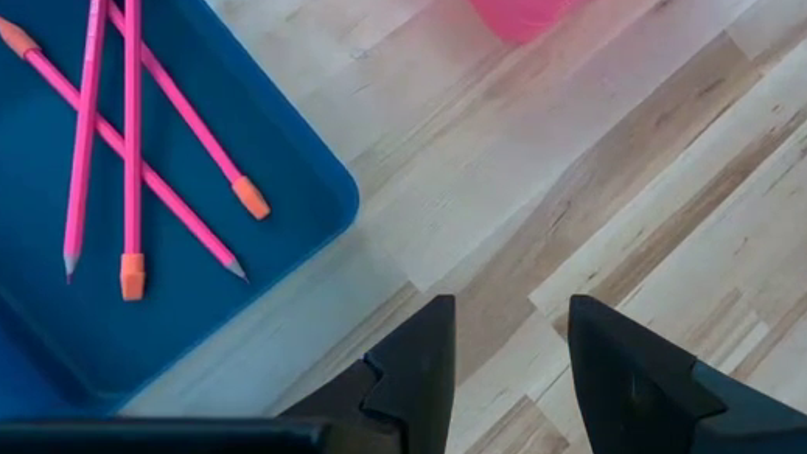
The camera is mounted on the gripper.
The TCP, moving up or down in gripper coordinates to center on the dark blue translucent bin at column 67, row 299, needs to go 7.0 cm down.
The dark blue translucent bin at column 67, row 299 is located 28.0 cm from the end effector's fingertips.
